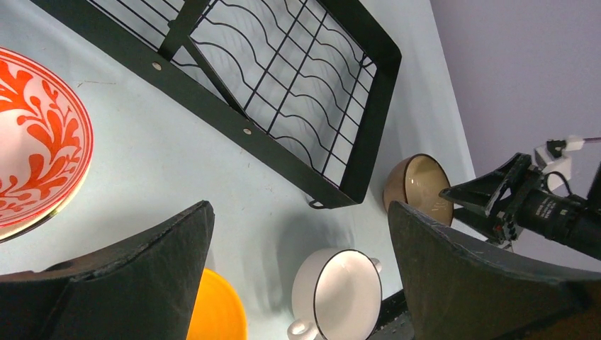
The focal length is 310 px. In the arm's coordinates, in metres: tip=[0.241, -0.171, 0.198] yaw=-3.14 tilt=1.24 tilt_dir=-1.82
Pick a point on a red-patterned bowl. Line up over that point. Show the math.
Red-patterned bowl: at (47, 138)
Going straight down, the gripper lands at: (183, 231)
Gap right in the picture ≈ -0.115 m
Gap up in the picture ≈ 0.061 m
Picture right, in the arm's axes = (cos(yaw), sin(yaw)) = (cos(-3.14), sin(-3.14)) = (-1.000, -0.002)
Picture up, in the arm's axes = (-sin(yaw), cos(yaw)) = (0.002, -1.000)
Move = gap right · picture right + gap up · picture up = -0.115 · (-1.000, -0.002) + 0.061 · (0.002, -1.000) = (0.115, -0.061) m
Target = tip + move = (0.241, -0.171) + (0.115, -0.061) = (0.356, -0.232) m
Distance to move = √(0.115² + (-0.061)²) = 0.130 m
Lined up to begin with (within 0.02 m)? 0.130 ≥ 0.02, so no
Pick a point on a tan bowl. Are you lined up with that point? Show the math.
Tan bowl: at (418, 180)
Going straight down, the gripper lands at: (183, 231)
Gap right in the picture ≈ 0.359 m
Gap up in the picture ≈ 0.097 m
Picture right, in the arm's axes = (cos(yaw), sin(yaw)) = (cos(-3.14), sin(-3.14)) = (-1.000, -0.002)
Picture up, in the arm's axes = (-sin(yaw), cos(yaw)) = (0.002, -1.000)
Move = gap right · picture right + gap up · picture up = 0.359 · (-1.000, -0.002) + 0.097 · (0.002, -1.000) = (-0.359, -0.098) m
Target = tip + move = (0.241, -0.171) + (-0.359, -0.098) = (-0.118, -0.269) m
Distance to move = √((-0.359)² + (-0.098)²) = 0.372 m
Lined up (within 0.02 m)? 0.372 ≥ 0.02, so no
